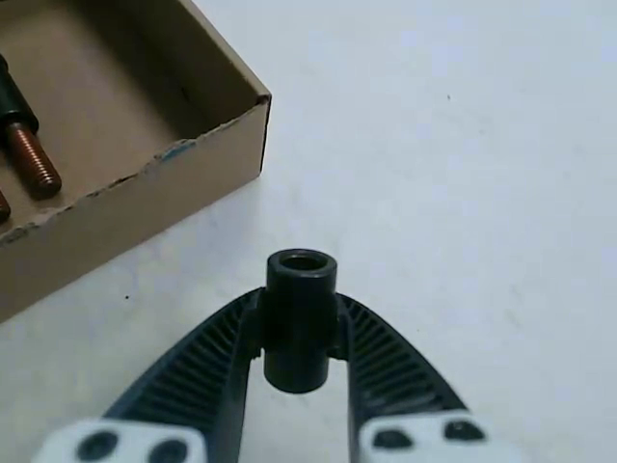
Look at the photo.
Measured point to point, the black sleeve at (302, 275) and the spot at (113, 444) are 58 mm apart.
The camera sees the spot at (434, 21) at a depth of 272 mm.
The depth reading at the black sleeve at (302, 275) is 117 mm.
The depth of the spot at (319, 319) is 121 mm.
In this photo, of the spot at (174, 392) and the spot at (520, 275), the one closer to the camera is the spot at (174, 392).
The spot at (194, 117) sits 211 mm from the camera.
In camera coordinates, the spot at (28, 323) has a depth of 169 mm.
